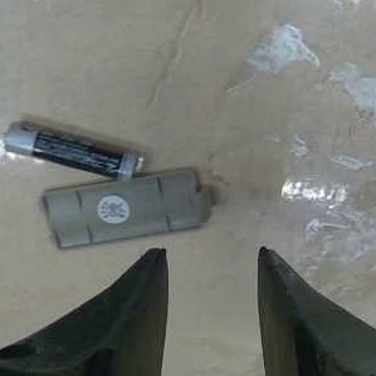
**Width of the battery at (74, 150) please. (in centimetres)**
Roughly 1.1 centimetres.

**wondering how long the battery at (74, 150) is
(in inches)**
1.8 inches.

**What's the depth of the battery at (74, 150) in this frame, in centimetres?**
The depth is 16.2 centimetres.

